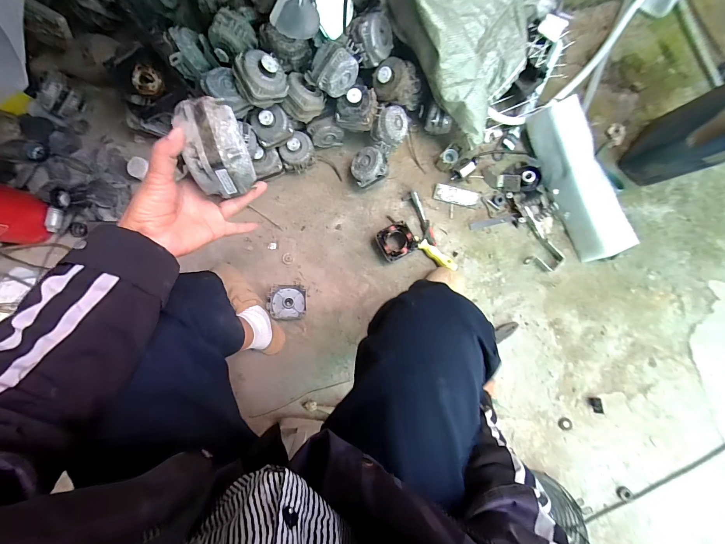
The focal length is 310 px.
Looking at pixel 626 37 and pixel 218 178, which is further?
pixel 626 37

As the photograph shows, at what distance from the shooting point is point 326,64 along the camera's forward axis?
0.58 meters

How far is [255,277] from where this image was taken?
761 millimetres

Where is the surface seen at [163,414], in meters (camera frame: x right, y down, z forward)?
(-0.214, 0.153, 0.332)

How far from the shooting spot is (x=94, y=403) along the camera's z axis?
27.5cm

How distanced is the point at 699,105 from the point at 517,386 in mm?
704

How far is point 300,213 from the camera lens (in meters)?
0.78

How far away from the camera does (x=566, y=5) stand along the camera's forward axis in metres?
0.79

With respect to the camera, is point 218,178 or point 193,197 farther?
point 193,197

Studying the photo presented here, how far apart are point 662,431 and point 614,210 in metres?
0.52

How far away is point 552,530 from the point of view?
30.3 centimetres

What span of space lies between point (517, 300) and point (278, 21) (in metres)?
0.77

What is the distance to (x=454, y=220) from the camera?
767mm

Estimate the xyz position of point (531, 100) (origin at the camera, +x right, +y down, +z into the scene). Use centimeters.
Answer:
(41.8, -42.5, 76.2)

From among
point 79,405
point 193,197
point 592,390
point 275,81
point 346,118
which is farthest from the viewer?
point 592,390

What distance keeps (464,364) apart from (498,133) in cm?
67.8

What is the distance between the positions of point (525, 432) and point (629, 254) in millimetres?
494

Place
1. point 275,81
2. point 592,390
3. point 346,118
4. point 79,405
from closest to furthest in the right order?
point 79,405, point 275,81, point 346,118, point 592,390

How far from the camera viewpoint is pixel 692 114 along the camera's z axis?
638mm

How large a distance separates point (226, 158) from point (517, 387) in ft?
2.53

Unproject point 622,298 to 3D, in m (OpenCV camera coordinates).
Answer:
(0.628, 0.064, 0.744)

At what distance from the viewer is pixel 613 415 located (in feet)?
2.37

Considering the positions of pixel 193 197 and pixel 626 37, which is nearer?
pixel 193 197
